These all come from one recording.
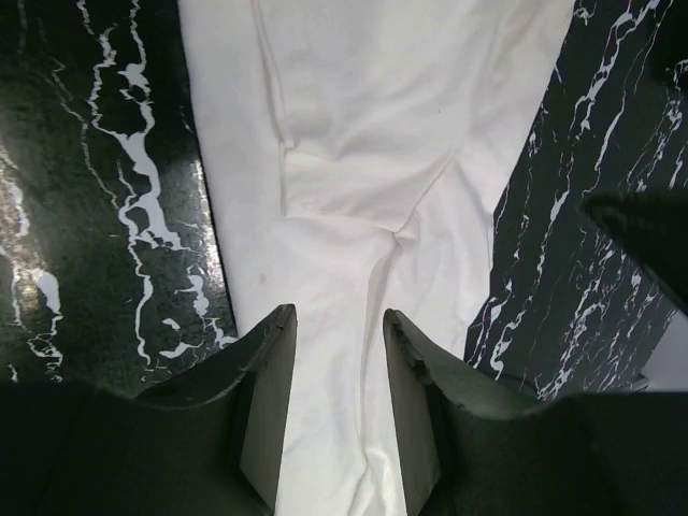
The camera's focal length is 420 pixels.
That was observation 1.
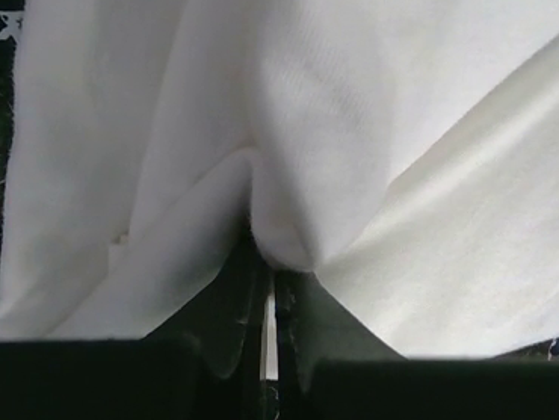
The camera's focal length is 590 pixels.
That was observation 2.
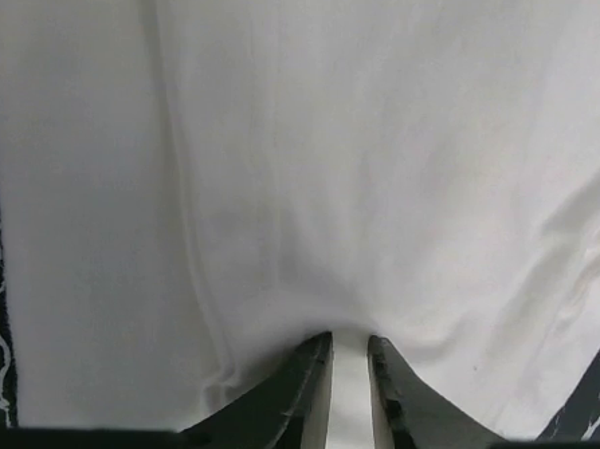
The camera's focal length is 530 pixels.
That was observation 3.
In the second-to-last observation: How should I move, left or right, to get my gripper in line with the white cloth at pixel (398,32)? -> Right.
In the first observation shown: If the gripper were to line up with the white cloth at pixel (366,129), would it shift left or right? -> Right.
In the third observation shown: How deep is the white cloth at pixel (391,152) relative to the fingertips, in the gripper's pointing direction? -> 2.4cm.
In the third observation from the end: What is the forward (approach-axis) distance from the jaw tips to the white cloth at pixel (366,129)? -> 11.7cm.
